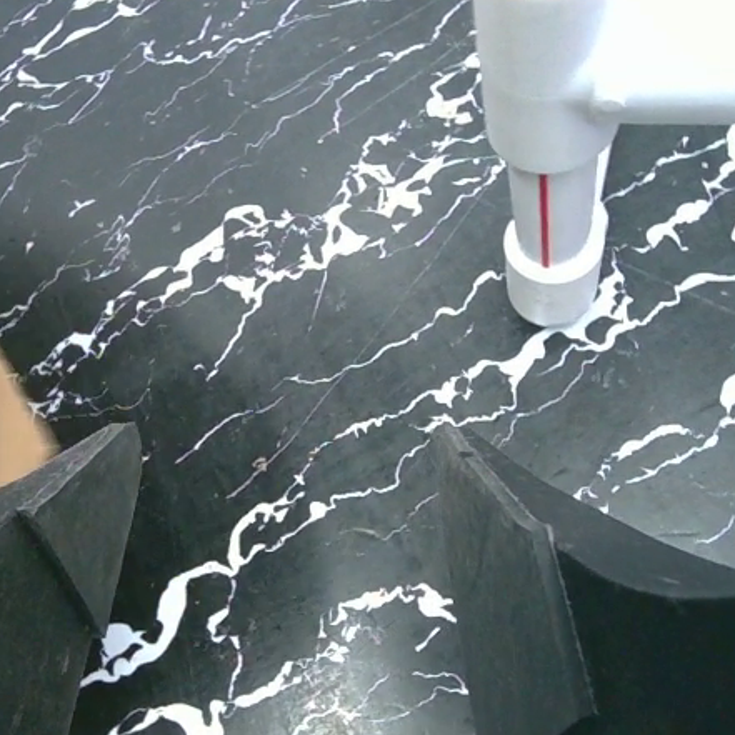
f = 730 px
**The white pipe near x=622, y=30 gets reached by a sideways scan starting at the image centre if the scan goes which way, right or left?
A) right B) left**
A

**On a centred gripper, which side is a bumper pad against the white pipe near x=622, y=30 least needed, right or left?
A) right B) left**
B

